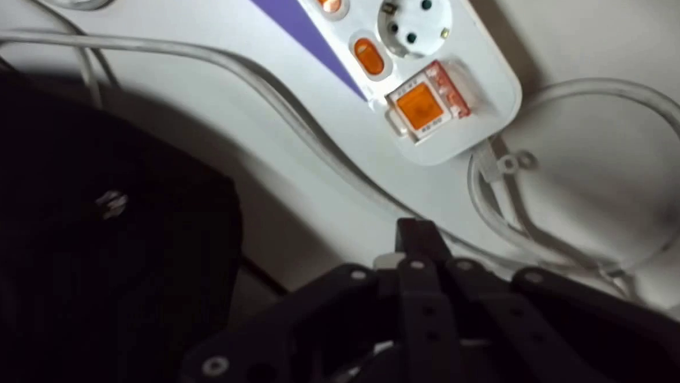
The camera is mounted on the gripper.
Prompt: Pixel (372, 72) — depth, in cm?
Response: It's 24.8 centimetres away.

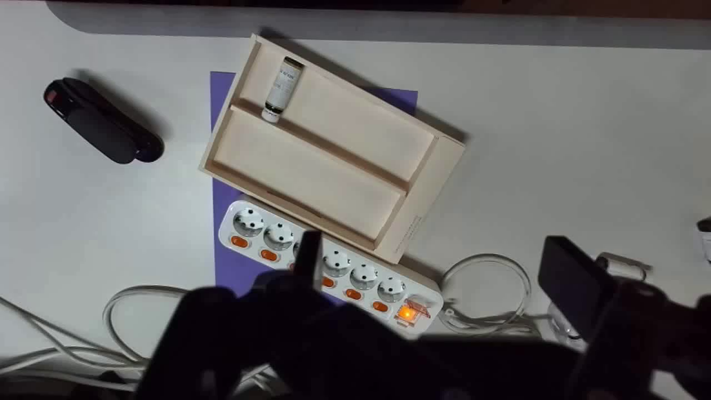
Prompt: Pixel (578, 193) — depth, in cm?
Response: It's 55.4 centimetres away.

